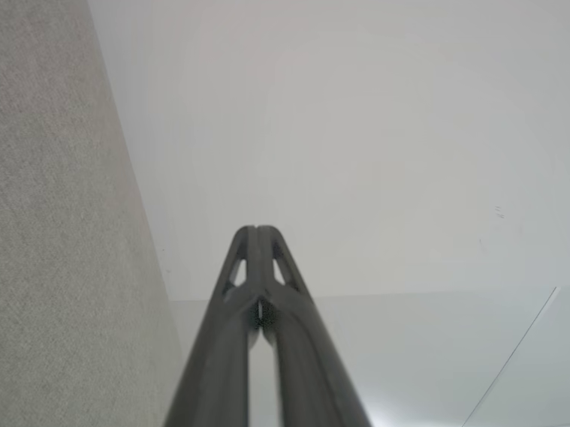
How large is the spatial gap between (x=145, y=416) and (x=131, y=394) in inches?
2.12

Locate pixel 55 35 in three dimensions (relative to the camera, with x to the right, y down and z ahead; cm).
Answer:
(-15.9, -12.3, 23.2)

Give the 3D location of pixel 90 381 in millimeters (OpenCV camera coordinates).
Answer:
(-142, 123, 268)

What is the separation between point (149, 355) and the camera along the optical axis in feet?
1.324

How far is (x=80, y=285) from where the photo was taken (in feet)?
0.826

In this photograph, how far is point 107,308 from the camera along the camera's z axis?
0.293 m

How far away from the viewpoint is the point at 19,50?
7.55 inches

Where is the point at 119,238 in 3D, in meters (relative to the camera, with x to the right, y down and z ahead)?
(-0.151, 0.023, 0.327)

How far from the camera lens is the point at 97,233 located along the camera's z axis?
0.280m

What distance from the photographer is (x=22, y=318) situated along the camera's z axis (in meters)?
0.193

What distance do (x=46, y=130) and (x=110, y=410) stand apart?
230 mm

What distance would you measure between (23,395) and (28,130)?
149mm

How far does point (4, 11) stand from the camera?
18.0 cm

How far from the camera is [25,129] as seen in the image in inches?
7.67

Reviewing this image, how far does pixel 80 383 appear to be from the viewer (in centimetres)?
25.3
